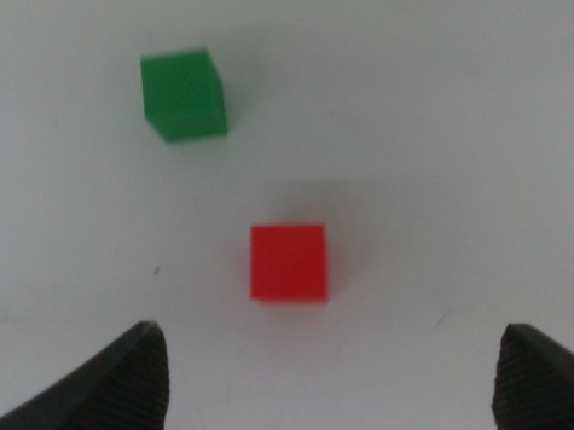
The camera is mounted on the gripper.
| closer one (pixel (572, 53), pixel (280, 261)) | Pixel (280, 261). |
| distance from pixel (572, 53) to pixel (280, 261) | 11 inches. |
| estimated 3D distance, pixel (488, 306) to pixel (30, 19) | 17 inches. |
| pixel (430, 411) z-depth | 15 inches. |
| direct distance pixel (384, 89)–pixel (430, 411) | 10 inches. |
